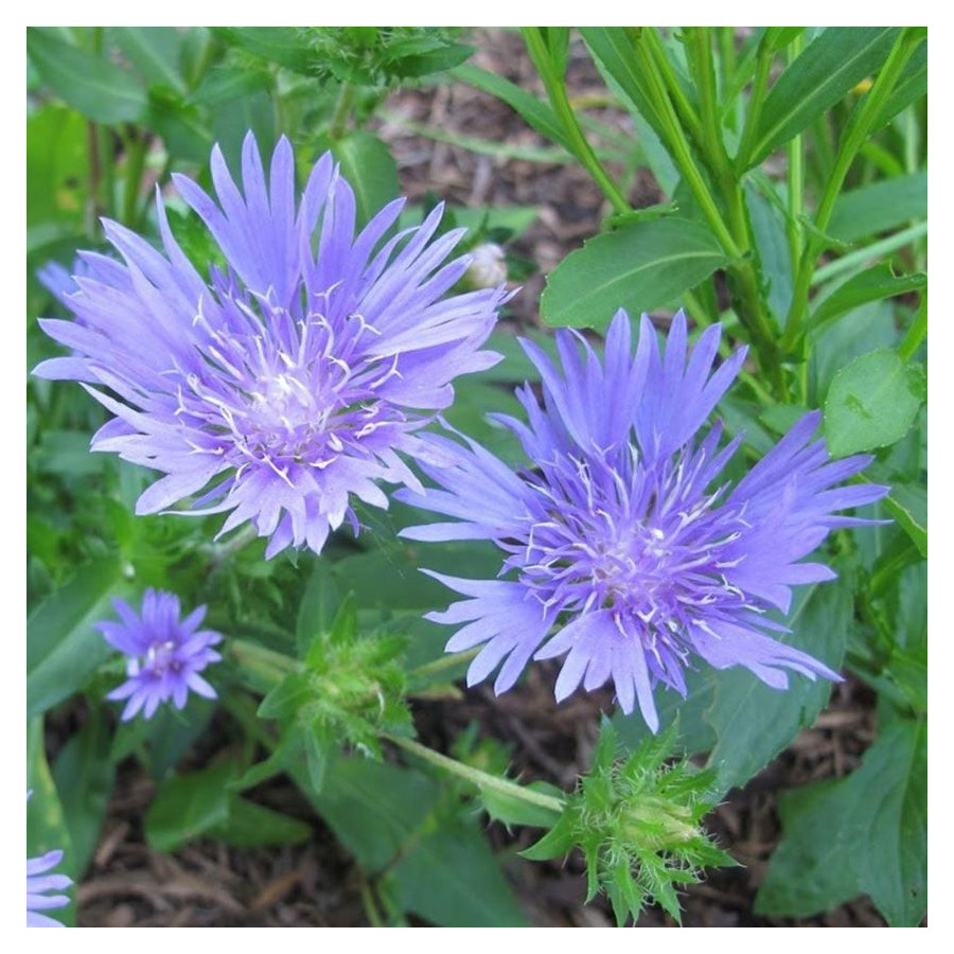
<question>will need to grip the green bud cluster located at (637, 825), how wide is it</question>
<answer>The green bud cluster located at (637, 825) is approximately 0.026 meters in width.</answer>
